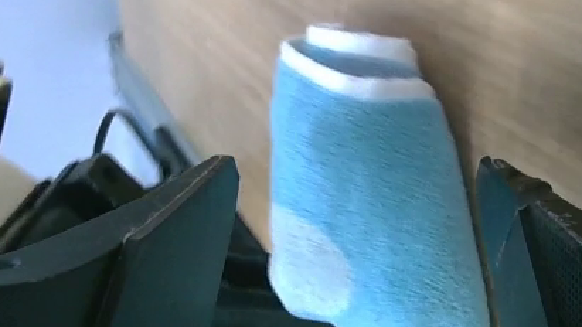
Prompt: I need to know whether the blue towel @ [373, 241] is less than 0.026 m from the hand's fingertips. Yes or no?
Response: No.

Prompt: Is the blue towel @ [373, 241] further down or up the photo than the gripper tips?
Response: Down.

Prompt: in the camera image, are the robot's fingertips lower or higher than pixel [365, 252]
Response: Higher.

